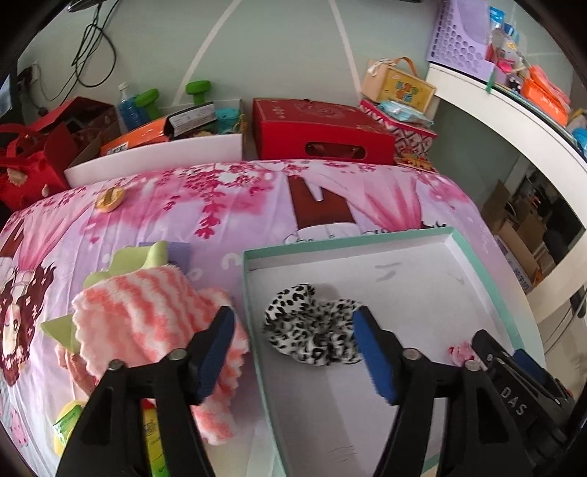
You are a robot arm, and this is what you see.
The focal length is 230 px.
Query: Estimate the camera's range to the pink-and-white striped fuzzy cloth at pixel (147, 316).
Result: about 4.5 inches
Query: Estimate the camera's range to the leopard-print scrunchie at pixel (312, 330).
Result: about 6.4 inches
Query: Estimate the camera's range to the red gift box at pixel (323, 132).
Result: about 17.1 inches
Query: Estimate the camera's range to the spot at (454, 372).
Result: about 2.4 inches
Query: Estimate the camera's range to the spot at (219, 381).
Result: about 5.1 inches
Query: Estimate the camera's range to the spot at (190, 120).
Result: about 13.9 inches
